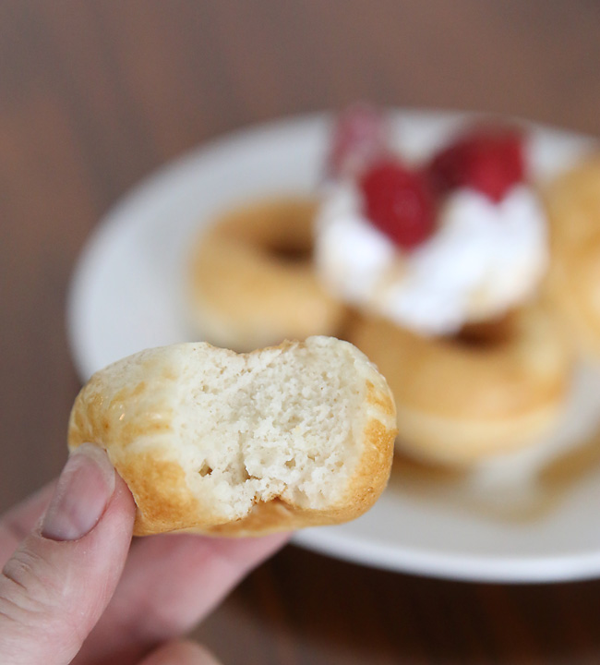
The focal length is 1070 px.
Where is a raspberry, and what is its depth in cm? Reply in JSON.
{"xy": [480, 163], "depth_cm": 27.4}
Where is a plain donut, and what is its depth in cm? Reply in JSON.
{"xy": [471, 385], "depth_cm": 25.3}
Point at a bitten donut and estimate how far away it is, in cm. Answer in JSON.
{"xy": [243, 434], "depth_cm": 17.4}
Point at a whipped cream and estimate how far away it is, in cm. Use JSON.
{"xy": [438, 267], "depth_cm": 27.1}
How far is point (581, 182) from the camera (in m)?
0.292
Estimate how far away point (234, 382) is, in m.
0.175
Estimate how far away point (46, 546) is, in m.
0.169
